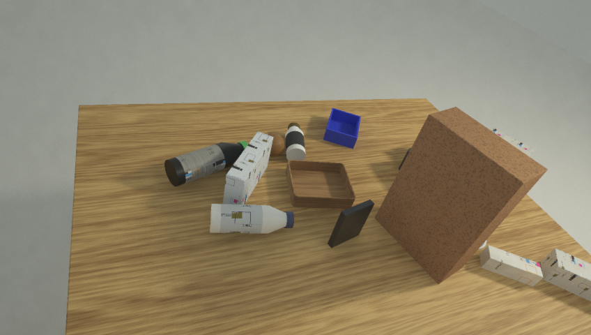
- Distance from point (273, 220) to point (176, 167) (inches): 8
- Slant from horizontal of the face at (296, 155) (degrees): 90
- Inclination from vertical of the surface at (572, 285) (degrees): 0
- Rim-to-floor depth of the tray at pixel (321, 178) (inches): 1
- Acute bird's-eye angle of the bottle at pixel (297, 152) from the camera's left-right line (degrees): 87
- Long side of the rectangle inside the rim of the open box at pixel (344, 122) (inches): 4
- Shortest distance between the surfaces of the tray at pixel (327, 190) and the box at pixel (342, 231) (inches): 2
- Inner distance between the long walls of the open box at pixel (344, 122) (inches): 3
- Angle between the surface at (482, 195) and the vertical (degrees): 0
